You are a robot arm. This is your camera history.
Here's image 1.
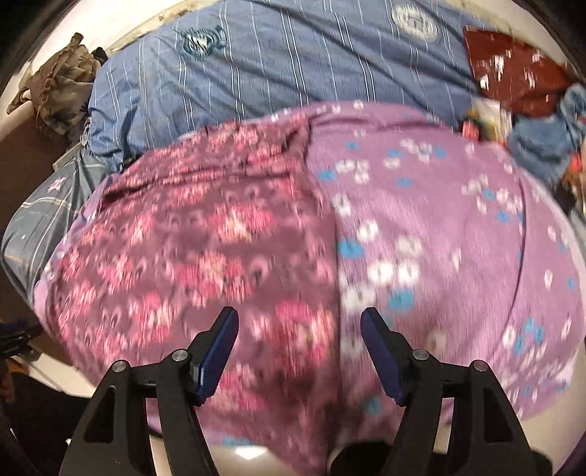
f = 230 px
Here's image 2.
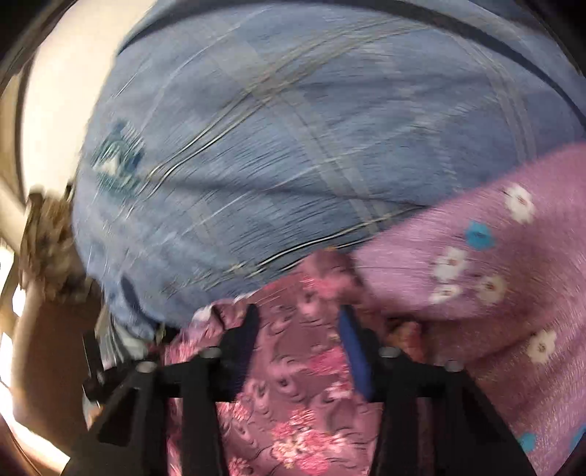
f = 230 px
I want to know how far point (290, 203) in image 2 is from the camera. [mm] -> About 179 millimeters.
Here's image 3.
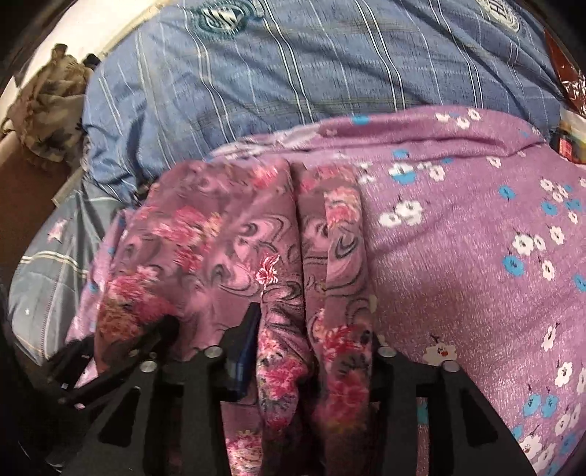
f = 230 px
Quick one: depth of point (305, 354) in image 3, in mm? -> 93 millimeters or so.
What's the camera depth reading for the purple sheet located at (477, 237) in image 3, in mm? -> Its depth is about 140 millimeters.
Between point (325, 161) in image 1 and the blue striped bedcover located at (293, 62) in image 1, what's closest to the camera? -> Point (325, 161) in image 1, I think.
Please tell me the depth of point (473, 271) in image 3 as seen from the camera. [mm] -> Looks like 127 millimeters.
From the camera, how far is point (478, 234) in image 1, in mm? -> Maybe 173 millimeters.
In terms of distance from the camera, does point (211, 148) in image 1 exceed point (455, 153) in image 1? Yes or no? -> yes
